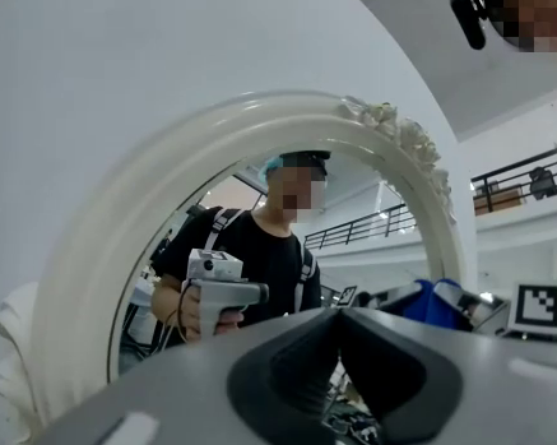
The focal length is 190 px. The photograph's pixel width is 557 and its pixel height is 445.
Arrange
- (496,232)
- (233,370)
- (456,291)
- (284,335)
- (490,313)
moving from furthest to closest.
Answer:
1. (496,232)
2. (456,291)
3. (490,313)
4. (284,335)
5. (233,370)

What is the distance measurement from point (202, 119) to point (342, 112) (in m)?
0.161

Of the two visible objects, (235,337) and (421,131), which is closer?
(235,337)

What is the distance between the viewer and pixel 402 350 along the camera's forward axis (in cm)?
5.5

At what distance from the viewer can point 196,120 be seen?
14.8cm

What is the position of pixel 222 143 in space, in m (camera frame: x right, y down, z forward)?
(-0.053, -0.071, 0.172)

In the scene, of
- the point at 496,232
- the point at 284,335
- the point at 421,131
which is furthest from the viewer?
the point at 496,232

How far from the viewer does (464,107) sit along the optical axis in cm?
215.7

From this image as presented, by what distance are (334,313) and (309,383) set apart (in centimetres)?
4.0

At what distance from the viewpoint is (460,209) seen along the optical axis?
1.386 ft

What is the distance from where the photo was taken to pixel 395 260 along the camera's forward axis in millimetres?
2776

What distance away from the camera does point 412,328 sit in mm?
67

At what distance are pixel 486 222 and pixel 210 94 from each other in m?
2.850

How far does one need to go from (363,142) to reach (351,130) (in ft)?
0.114

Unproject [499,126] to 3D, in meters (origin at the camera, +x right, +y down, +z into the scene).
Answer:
(3.861, -1.798, 1.784)

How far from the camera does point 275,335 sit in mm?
79

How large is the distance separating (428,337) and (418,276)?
400.1cm

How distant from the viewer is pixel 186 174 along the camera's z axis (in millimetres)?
168

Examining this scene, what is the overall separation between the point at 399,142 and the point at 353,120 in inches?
3.56

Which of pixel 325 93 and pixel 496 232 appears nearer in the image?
pixel 325 93

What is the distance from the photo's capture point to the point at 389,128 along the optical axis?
0.761ft

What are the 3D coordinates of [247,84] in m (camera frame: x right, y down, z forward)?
(-0.039, -0.141, 0.179)
